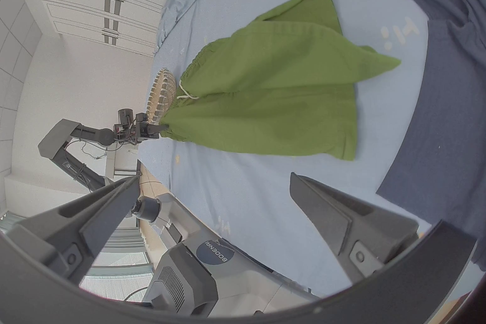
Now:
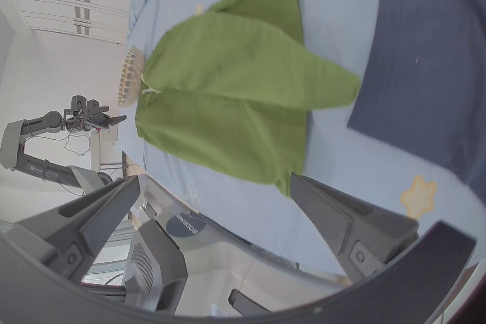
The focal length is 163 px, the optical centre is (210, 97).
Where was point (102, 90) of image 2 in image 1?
[128, 99]
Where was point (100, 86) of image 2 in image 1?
[126, 95]
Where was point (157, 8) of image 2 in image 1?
[191, 33]
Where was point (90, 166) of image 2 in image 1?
[105, 171]
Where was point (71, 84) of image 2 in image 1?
[97, 89]
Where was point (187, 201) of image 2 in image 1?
[216, 229]
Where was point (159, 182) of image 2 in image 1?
[186, 206]
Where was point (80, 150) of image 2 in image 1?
[96, 154]
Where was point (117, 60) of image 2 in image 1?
[141, 71]
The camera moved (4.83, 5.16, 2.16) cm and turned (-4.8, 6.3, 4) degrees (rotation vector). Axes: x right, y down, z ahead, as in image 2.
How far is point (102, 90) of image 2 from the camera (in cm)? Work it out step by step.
In image 1: (128, 99)
Lens distortion: too large to triangulate
Estimated depth: about 270.6 cm
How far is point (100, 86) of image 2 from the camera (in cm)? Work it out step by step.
In image 1: (126, 95)
Lens distortion: too large to triangulate
Estimated depth: about 264.7 cm
